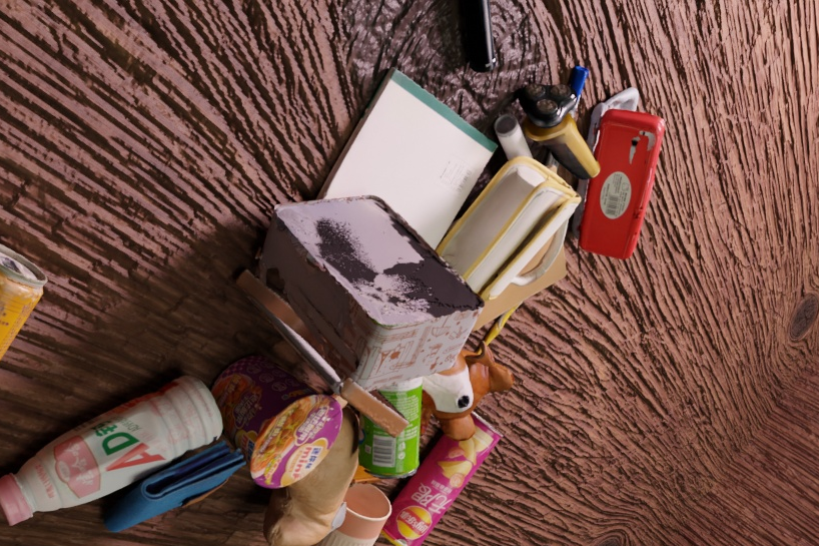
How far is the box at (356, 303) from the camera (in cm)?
83.7
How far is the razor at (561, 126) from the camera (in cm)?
102.4
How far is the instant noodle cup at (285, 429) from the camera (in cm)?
90.5
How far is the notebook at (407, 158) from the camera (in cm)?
92.3
